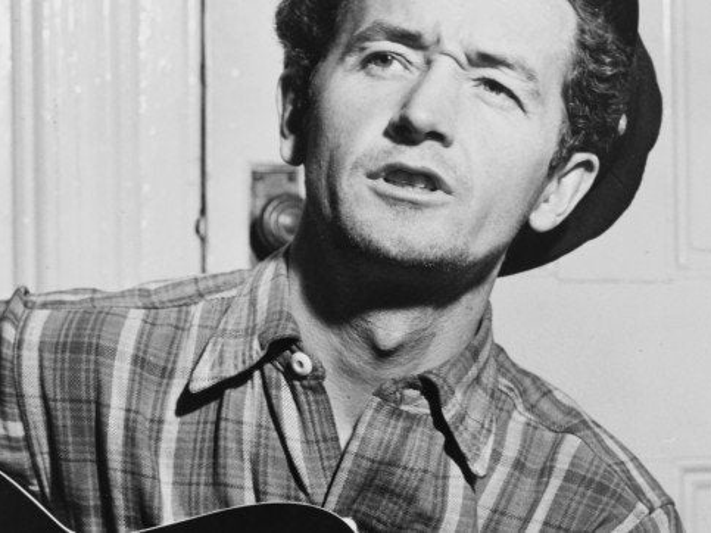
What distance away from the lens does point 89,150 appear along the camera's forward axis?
1.08 metres

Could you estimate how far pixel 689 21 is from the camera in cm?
122

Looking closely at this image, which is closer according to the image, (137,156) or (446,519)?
(446,519)

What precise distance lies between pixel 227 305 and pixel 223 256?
15cm

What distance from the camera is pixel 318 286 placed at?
958mm

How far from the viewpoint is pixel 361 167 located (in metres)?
0.88

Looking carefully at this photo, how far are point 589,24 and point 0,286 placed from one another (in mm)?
582

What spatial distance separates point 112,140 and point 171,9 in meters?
0.14

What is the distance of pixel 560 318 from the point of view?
1187mm

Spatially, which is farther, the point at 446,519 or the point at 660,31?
the point at 660,31

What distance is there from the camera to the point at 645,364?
120cm

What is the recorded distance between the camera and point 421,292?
94cm

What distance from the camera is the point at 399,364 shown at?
968 millimetres

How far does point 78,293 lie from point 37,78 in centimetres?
22

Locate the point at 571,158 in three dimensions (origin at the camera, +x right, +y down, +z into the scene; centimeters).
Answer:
(19, -10, 103)

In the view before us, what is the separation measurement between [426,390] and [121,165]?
0.37 meters

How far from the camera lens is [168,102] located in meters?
1.10

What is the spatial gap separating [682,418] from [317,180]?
526 mm

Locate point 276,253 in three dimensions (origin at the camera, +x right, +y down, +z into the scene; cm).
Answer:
(-7, -1, 100)

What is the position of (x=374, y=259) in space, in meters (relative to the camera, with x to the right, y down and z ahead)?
(0.01, -0.01, 0.89)

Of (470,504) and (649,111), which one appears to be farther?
(649,111)
